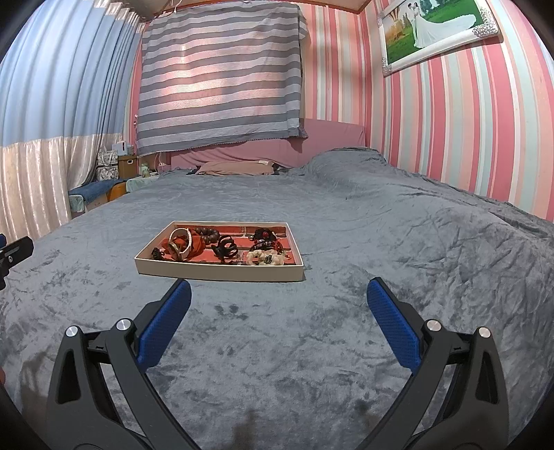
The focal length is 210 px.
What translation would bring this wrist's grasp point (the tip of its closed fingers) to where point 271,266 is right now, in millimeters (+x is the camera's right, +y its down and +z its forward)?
(-11, 45, 245)

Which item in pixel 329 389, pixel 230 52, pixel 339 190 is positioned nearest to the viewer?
pixel 329 389

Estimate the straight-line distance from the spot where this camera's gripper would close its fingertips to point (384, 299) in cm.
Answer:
6.5

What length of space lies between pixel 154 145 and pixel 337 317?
2.28 metres

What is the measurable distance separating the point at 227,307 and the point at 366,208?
0.63 meters

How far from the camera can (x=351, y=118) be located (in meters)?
2.07

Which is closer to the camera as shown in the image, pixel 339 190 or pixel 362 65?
pixel 339 190

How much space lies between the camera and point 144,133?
182.2cm

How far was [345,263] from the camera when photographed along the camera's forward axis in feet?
1.45

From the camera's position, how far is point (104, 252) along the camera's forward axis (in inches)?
16.41

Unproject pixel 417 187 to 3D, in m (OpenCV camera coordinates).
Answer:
(0.546, -0.130, 0.697)

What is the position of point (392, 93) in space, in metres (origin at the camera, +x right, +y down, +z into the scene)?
(1.013, -1.112, 1.439)

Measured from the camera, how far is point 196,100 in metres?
1.77

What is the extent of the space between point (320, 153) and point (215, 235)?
1604mm

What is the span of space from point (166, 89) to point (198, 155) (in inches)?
32.88

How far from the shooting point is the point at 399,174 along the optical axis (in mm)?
1266

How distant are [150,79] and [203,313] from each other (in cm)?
248.0

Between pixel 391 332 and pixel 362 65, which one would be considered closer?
pixel 391 332

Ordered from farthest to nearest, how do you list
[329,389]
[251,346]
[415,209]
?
[415,209], [251,346], [329,389]

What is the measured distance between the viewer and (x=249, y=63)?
1677mm

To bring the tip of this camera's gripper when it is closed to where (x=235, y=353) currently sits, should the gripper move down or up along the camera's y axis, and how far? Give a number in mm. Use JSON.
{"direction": "down", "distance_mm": 132}

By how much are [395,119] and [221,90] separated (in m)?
1.63

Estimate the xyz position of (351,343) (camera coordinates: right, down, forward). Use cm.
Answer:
(10.4, 17.2, 24.9)

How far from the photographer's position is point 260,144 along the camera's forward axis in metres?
1.97

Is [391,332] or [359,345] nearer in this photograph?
[391,332]

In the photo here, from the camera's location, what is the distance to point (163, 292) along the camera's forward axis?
321 millimetres

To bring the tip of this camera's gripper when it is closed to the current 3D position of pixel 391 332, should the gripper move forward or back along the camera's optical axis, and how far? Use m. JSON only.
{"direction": "back", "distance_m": 0.053}
